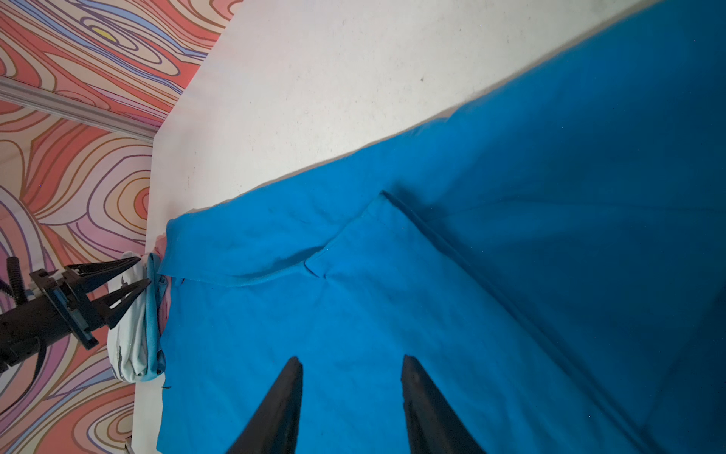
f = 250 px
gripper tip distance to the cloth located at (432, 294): 7 cm
